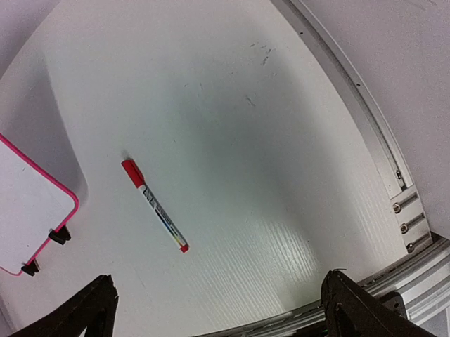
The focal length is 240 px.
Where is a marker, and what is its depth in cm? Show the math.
Pixel: (154, 206)
Edges: (125, 158), (186, 252)
Size in the image = sqrt((186 - 125)**2 + (252 - 158)**2) = 112 px
Physical size ~ 14.5 cm
Distance = focal length * physical size / size in the image = 240 * 14.5 / 112 = 31.1 cm
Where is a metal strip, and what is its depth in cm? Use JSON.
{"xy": [365, 119], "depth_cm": 22.9}
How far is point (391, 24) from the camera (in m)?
0.206
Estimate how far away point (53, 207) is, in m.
0.306
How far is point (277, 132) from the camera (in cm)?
25.6
